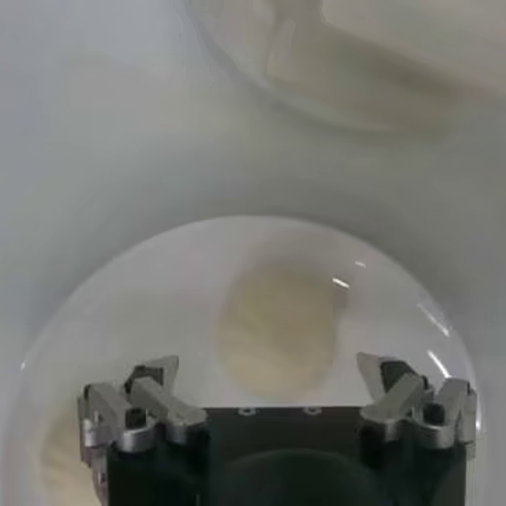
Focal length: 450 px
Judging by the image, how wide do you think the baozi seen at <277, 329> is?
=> ~79 millimeters
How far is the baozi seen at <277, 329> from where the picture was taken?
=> ~301 millimeters
